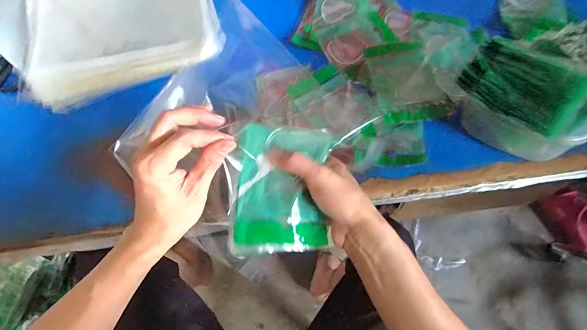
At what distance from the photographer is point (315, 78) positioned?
0.550m

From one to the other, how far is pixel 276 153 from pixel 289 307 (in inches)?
33.25

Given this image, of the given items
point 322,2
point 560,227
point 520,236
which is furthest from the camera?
point 560,227

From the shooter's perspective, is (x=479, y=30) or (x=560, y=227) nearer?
(x=479, y=30)

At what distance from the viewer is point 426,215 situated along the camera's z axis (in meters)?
1.162

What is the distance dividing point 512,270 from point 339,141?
95.8 cm

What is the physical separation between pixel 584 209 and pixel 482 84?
1.163 metres

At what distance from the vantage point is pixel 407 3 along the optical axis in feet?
2.089

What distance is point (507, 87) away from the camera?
404 millimetres

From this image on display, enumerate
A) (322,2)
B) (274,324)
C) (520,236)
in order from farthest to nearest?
(520,236) > (274,324) > (322,2)

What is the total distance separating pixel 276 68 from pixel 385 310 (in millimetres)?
416

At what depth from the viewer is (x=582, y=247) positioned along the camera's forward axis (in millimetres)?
1154

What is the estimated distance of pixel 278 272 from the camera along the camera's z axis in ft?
3.563

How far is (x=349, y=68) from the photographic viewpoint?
0.556 meters

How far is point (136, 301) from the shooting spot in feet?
1.690

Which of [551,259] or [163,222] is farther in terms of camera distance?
[551,259]

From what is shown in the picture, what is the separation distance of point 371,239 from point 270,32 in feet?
1.460

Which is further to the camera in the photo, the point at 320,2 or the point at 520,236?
the point at 520,236

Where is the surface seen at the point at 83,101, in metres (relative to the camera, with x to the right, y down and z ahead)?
(-0.373, -0.112, 0.566)

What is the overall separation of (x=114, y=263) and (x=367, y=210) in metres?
0.255

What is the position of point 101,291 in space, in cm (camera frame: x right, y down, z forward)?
(-18.5, 12.1, 30.6)

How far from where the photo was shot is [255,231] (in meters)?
0.326

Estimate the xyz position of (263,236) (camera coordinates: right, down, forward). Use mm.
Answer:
(-31, 74, 329)
